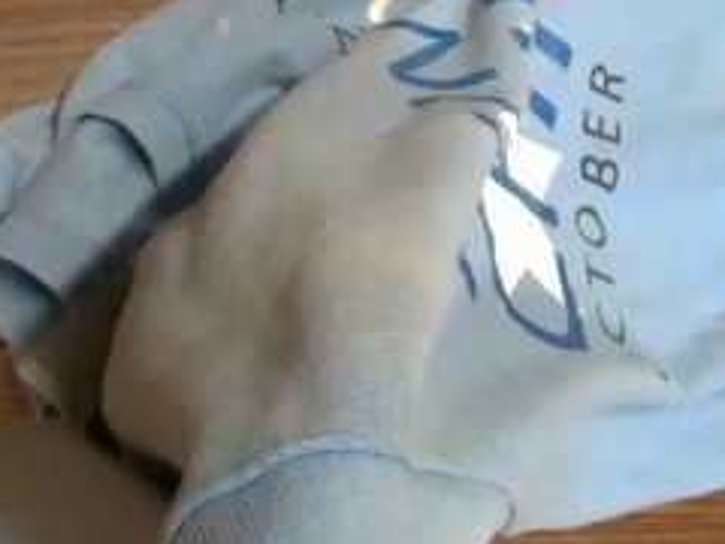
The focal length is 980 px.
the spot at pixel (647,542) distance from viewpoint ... 35.8 cm
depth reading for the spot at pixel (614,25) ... 34.8 cm
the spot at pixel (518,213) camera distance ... 32.7 cm
